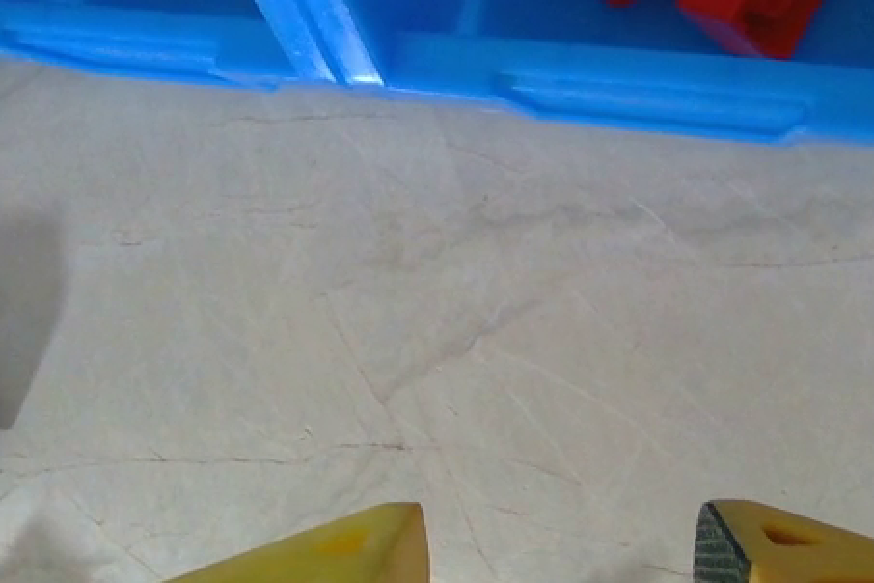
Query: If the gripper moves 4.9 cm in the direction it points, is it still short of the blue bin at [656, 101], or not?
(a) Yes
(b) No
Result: a
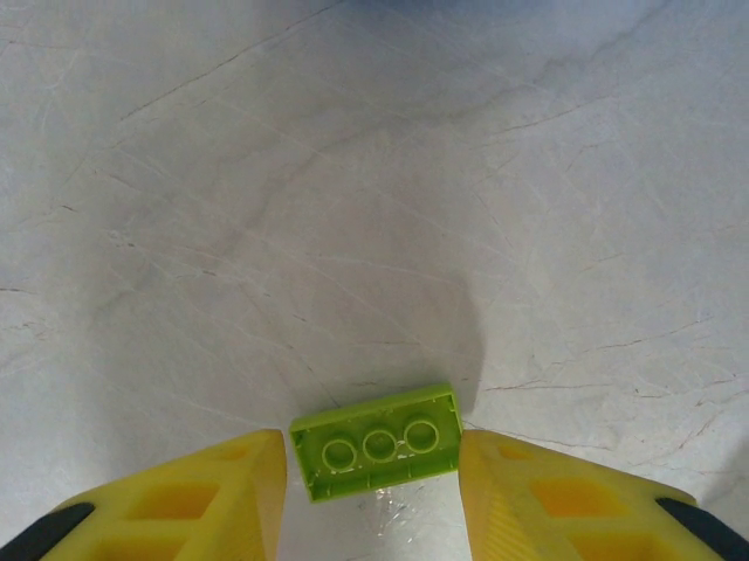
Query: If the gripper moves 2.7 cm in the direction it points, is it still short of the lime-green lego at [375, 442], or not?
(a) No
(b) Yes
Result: b
